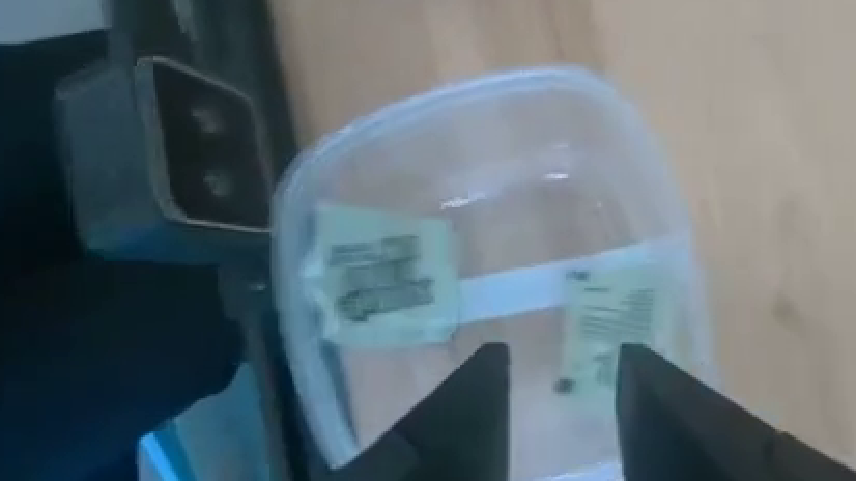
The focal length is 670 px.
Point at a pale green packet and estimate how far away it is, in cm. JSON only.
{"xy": [380, 272], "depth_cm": 15.2}
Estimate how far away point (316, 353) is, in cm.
13.2
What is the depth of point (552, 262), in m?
0.174
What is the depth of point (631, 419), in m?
0.093
